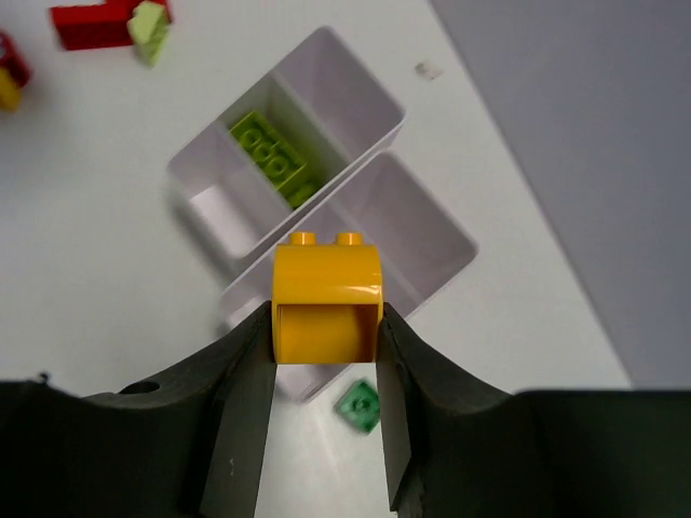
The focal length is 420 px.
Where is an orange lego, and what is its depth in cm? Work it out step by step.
Location: (326, 302)
Edge pixels: (327, 244), (327, 363)
Size in pixels = 363 - 244 = 119 px
True size ~ 3.7 cm
Distance = focal length * true size / size in pixels = 420 * 3.7 / 119 = 13.1 cm
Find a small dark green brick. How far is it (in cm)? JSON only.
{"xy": [358, 404], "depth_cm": 34.6}
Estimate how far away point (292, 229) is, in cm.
28.4
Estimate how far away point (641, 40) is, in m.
0.325
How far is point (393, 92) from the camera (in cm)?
46.8
